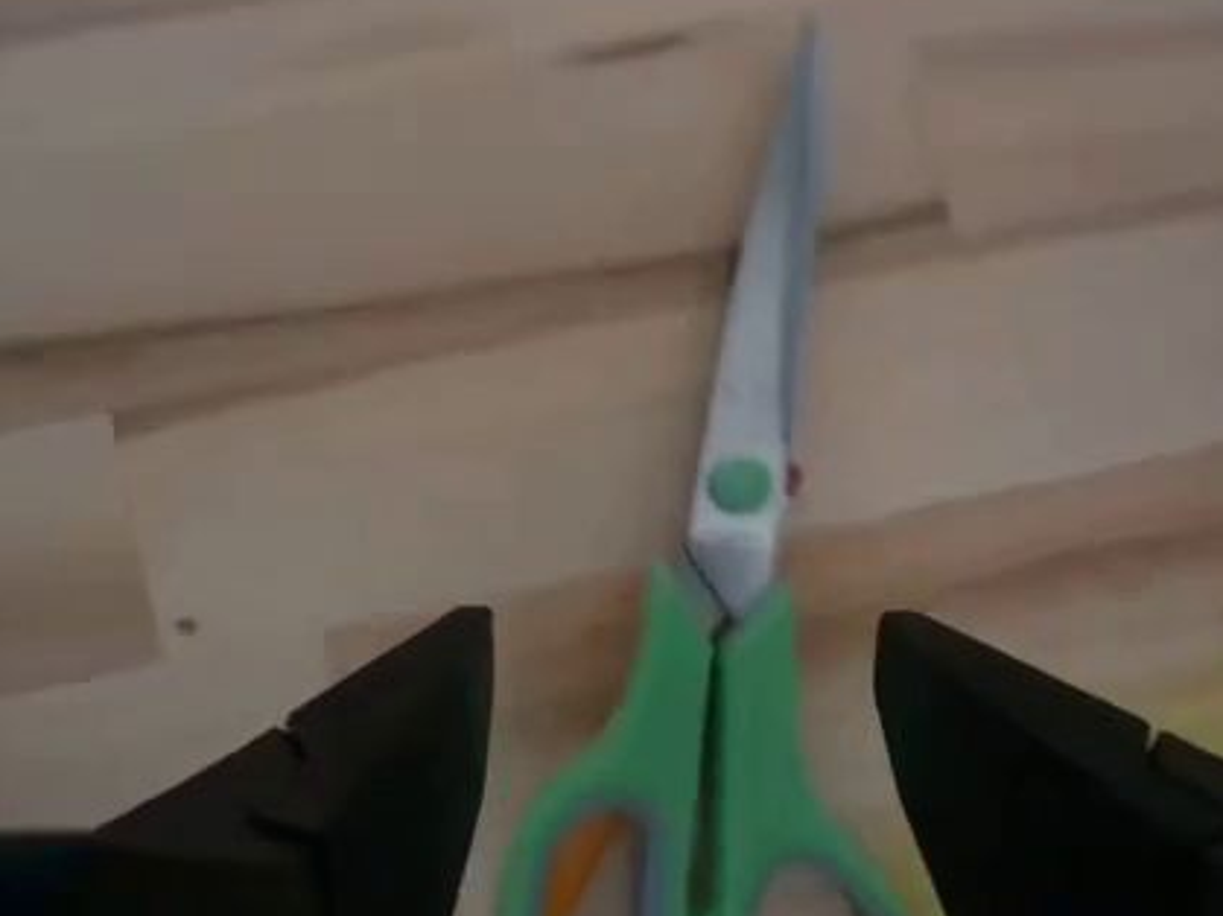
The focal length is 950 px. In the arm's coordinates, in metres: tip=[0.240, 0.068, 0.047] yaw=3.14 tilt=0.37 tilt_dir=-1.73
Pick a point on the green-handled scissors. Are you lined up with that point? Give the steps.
Green-handled scissors: pixel (699, 774)
Where the gripper would land: (654, 613)
Offset right in the picture ≈ 0.008 m
Offset up in the picture ≈ -0.027 m
Picture right, in the arm's axes = (cos(yaw), sin(yaw)) = (cos(3.14), sin(3.14)) = (-1.000, 0.002)
Picture up, in the arm's axes = (-sin(yaw), cos(yaw)) = (-0.002, -1.000)
Move = offset right × picture right + offset up × picture up = 0.008 × (-1.000, 0.002) + (-0.027) × (-0.002, -1.000) = (-0.008, 0.027) m
Goal = tip + move = (0.240, 0.068) + (-0.008, 0.027) = (0.232, 0.095) m
Length of the move = √((-0.008)² + 0.027²) = 0.028 m
Lined up (within 0.02 m)? 0.028 ≥ 0.02, so no
